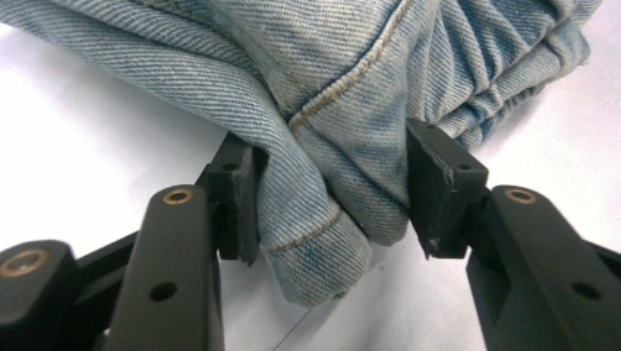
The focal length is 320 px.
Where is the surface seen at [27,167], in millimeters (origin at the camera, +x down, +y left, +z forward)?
(-3, 91, 101)

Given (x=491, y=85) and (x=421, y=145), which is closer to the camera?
(x=421, y=145)

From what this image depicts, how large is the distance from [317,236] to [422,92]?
0.046 m

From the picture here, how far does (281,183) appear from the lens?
2.76 inches

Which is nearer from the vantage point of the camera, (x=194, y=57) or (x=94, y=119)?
(x=194, y=57)

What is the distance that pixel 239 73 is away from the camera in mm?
70

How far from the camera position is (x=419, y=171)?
0.245ft

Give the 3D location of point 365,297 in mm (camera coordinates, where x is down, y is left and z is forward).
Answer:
(41, -18, 106)

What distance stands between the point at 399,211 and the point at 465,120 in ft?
0.135

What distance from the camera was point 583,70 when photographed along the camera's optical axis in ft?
0.501

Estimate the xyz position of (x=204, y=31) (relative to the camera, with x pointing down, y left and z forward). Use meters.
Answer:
(-0.031, 0.023, 0.067)

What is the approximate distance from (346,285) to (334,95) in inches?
1.70

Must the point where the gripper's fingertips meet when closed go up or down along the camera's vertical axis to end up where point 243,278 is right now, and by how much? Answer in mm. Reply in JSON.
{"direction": "down", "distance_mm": 38}

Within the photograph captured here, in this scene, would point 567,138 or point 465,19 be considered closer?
point 465,19

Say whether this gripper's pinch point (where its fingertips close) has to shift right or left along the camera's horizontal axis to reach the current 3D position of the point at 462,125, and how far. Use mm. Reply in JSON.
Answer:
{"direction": "right", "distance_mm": 42}

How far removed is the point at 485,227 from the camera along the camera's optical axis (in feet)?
0.206

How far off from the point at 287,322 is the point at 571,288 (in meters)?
0.078

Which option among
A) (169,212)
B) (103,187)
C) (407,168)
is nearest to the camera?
(169,212)

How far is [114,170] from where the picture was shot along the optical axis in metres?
0.106

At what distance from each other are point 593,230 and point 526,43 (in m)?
0.091

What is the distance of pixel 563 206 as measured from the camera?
5.08 inches

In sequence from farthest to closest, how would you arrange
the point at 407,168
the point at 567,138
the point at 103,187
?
the point at 567,138, the point at 103,187, the point at 407,168

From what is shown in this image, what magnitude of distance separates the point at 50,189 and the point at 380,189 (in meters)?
0.103

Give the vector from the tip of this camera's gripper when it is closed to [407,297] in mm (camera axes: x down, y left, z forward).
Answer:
(47, -29, 1)

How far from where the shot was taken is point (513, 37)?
0.280ft

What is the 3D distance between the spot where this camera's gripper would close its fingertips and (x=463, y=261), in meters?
0.063

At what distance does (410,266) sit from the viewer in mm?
112
